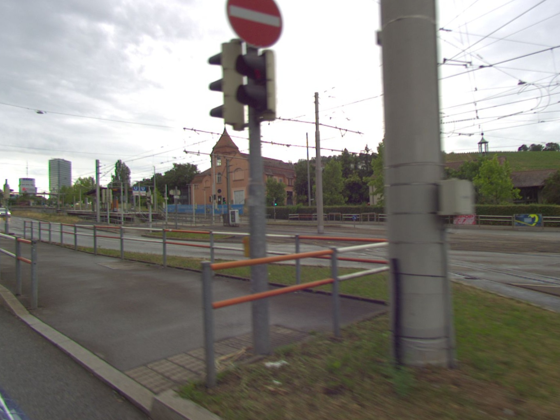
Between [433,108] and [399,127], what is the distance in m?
0.31

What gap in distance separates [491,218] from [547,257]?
81.5 ft

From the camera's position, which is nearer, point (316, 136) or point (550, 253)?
point (550, 253)

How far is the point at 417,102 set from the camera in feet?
10.3

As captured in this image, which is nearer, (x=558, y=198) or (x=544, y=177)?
(x=558, y=198)

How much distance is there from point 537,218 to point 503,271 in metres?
24.0

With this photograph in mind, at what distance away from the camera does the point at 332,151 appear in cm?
2656

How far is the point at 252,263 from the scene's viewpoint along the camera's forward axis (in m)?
10.3

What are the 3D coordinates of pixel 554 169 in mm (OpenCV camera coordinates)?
(41576, -5896, 55809)

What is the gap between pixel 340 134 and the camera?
2722 centimetres

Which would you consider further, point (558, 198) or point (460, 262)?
point (558, 198)

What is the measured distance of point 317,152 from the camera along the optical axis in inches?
1002

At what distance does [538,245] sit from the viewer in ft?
51.2

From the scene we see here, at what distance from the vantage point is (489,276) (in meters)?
8.34

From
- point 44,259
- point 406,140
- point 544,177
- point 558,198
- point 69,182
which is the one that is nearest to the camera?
point 406,140

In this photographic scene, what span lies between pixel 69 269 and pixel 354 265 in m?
7.49

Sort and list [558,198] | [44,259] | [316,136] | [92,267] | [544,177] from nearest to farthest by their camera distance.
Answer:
[92,267], [44,259], [316,136], [558,198], [544,177]

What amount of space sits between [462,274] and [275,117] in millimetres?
7164

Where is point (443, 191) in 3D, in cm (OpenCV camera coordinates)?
(131, -15, 303)

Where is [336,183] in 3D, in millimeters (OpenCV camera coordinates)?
(8052, -3667, 54786)

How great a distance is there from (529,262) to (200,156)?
893 inches

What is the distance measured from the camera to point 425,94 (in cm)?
315

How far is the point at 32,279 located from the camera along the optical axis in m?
8.79
